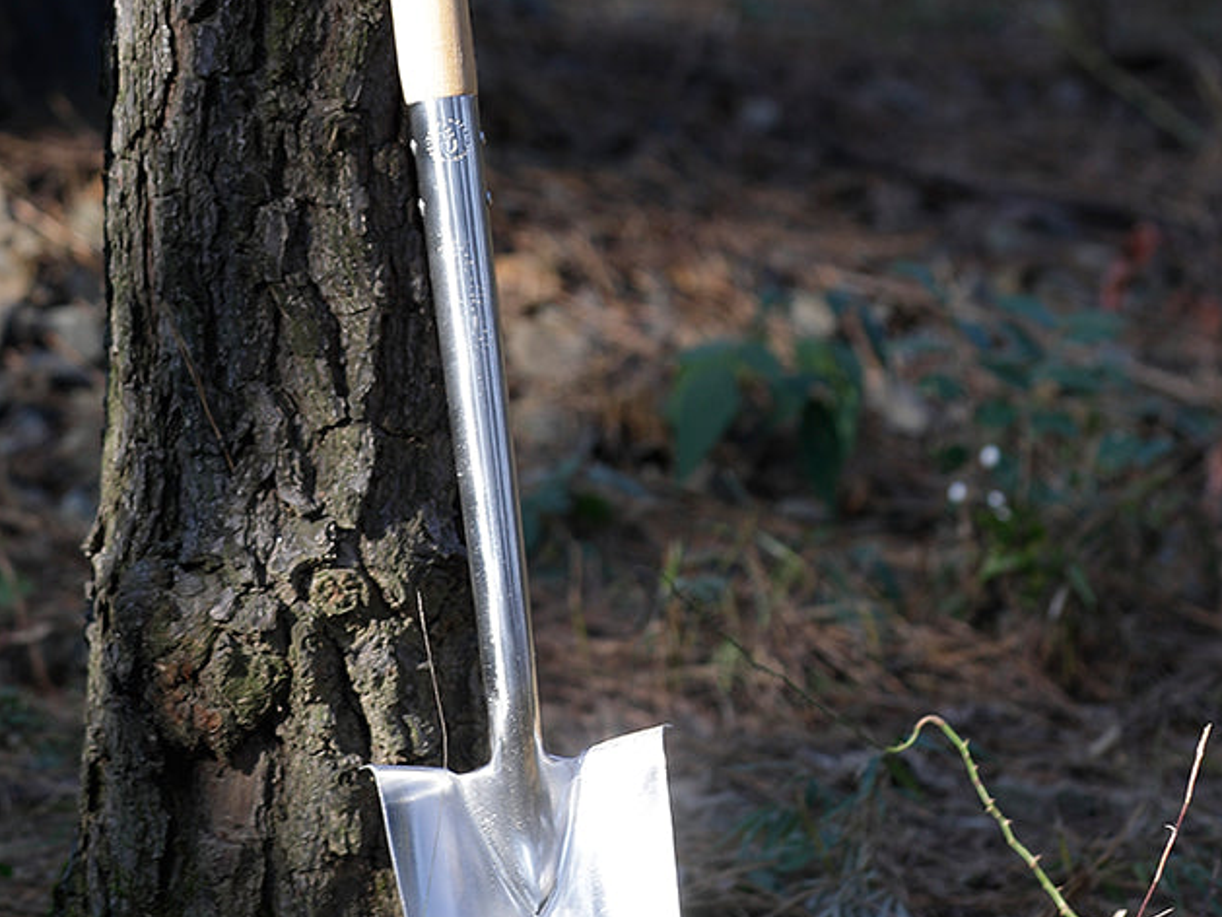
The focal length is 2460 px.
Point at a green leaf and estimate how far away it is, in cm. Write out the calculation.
Position in the image: (704, 405)
Edge pixels: (682, 476), (719, 346)
Apparent size = sqrt((719 - 682)^2 + (476 - 346)^2) = 135 px
Real size ≈ 10.3 cm
Distance from the camera = focal length * real size / apparent size = 2460 * 10.3 / 135 = 187.7 cm
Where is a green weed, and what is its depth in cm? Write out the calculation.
Position in the image: (772, 403)
Edge pixels: (671, 395), (861, 408)
Apparent size = sqrt((861 - 671)^2 + (408 - 395)^2) = 190 px
Real size ≈ 15.0 cm
Distance from the camera = focal length * real size / apparent size = 2460 * 15.0 / 190 = 194.2 cm
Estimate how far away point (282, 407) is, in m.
1.20
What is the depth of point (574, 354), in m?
2.17
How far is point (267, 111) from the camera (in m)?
1.17
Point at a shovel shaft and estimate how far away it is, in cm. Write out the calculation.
Position in the image: (480, 416)
Edge pixels: (440, 101), (515, 783)
Apparent size = sqrt((515 - 440)^2 + (783 - 101)^2) = 686 px
Real size ≈ 33.2 cm
Distance from the camera = focal length * real size / apparent size = 2460 * 33.2 / 686 = 119.1 cm
